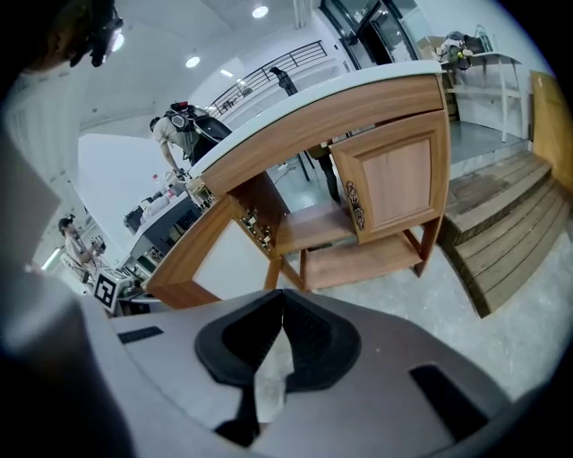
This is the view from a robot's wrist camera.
### please estimate depth for the wooden cabinet at pixel (x=394, y=188)
No need to be exact.
The range from the camera to the wooden cabinet at pixel (x=394, y=188) is 258 millimeters.

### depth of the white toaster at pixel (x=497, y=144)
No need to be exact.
I can't spot any white toaster.

